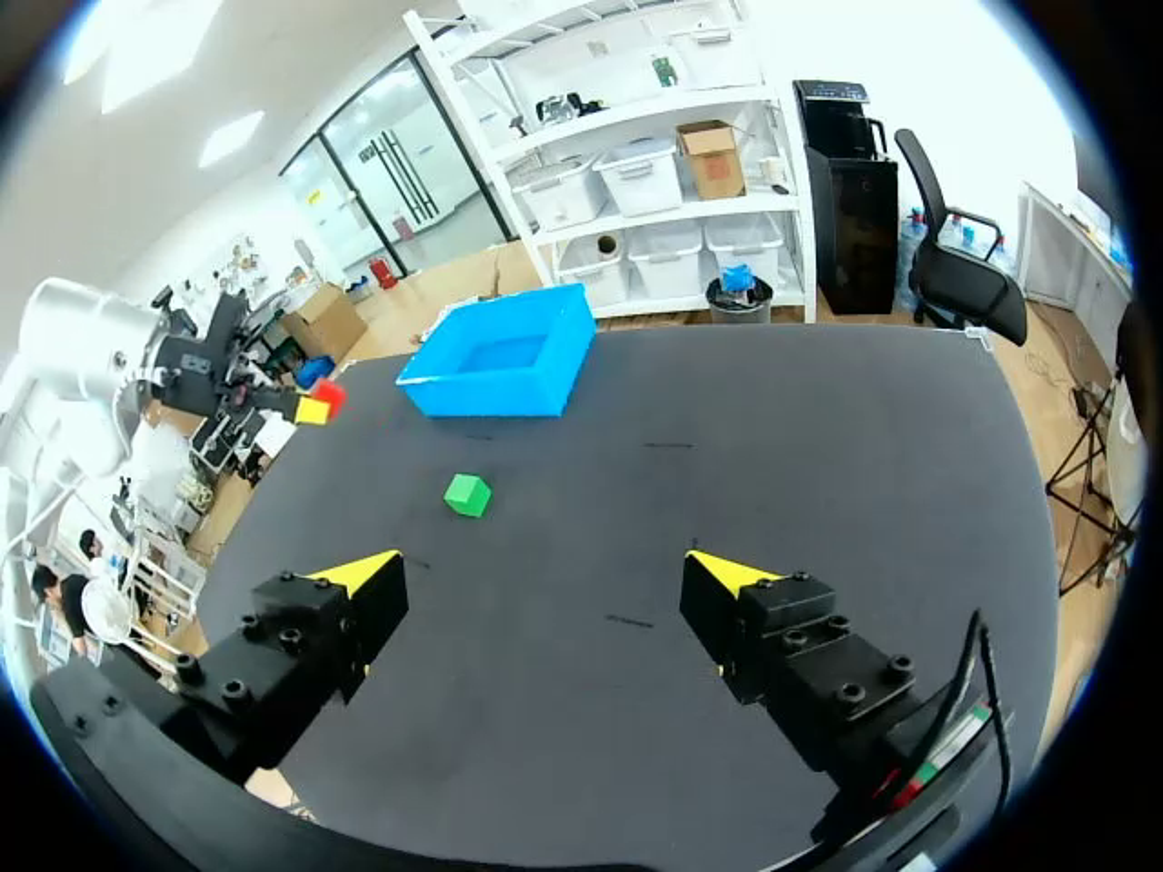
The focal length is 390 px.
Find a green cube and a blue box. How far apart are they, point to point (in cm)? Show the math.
Green cube: pixel (469, 491), depth ≈ 35.4 cm
Blue box: pixel (504, 356), depth ≈ 54.3 cm
Difference in the image plane ≈ 16.0 cm
Depth difference = 54.3 − 35.4 = 18.9 cm
Total distance = √(difference in the image plane² + depth difference²) = √(16.0² + 18.9²) = 24.8 cm
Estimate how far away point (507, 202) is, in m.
1.367
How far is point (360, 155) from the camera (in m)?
2.933
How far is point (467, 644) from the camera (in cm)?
27.5
